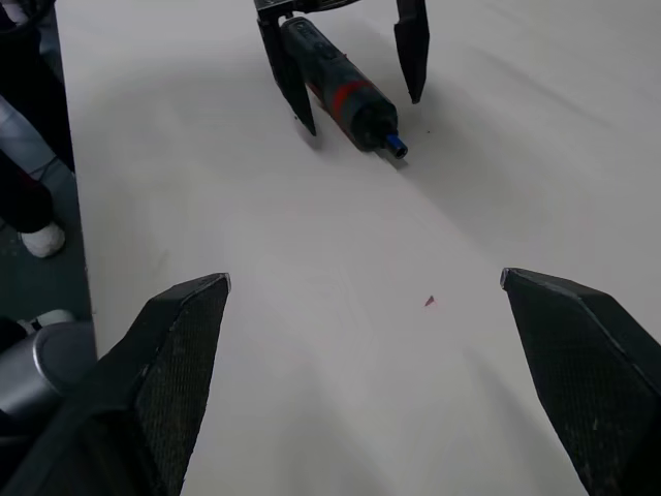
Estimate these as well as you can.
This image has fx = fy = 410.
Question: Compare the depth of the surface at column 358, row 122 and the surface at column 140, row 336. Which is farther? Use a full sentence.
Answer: Depth comparison of the surface at column 358, row 122 and the surface at column 140, row 336: the farther is the surface at column 358, row 122.

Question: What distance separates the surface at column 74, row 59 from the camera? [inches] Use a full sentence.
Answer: From where the picture was taken, the surface at column 74, row 59 is about 15.3 inches away.

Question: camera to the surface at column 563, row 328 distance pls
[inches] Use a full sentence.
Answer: The camera depth at the surface at column 563, row 328 is 3.0 inches.

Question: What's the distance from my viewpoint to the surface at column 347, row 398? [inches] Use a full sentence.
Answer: In camera coordinates, the surface at column 347, row 398 has a depth of 7.1 inches.

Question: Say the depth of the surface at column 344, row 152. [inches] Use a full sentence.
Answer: The picture puts the surface at column 344, row 152 at a depth of 11.1 inches.

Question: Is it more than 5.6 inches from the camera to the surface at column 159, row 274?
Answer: yes

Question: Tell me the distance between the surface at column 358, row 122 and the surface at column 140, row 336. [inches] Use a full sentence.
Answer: The real-world distance between the surface at column 358, row 122 and the surface at column 140, row 336 is approximately 8.9 inches.

